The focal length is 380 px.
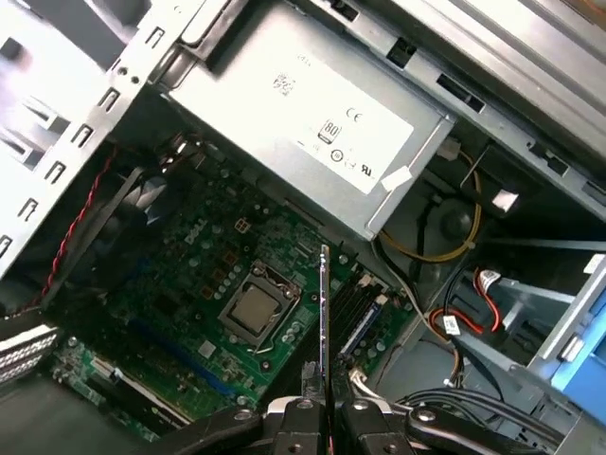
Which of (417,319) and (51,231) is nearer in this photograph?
(51,231)

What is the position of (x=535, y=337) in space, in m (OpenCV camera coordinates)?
(0.216, 0.097, 0.344)

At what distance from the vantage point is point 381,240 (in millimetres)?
343

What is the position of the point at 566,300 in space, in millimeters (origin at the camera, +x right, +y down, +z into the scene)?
(149, 38, 208)

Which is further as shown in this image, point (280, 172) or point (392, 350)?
point (392, 350)

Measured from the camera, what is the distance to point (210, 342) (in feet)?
1.11

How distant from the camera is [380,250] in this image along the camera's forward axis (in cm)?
33.1

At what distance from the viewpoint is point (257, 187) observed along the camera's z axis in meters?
0.34

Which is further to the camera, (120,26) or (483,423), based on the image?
(120,26)

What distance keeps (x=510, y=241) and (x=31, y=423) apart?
15.91 inches

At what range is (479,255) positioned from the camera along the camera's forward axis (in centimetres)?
33.6

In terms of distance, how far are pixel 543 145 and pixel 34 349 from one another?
1.261 ft

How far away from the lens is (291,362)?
334 mm

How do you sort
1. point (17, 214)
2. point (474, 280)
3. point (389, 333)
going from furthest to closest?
1. point (389, 333)
2. point (474, 280)
3. point (17, 214)

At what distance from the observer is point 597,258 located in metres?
0.21

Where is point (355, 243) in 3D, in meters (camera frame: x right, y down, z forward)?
(0.050, 0.010, 0.349)

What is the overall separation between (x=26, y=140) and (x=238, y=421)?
1.162ft

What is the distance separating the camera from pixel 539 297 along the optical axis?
236mm

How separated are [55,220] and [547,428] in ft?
1.06

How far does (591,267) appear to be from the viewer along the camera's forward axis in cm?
20.7

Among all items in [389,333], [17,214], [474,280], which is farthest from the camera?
[389,333]

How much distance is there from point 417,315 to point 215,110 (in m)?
0.26

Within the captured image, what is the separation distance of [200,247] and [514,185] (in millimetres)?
250
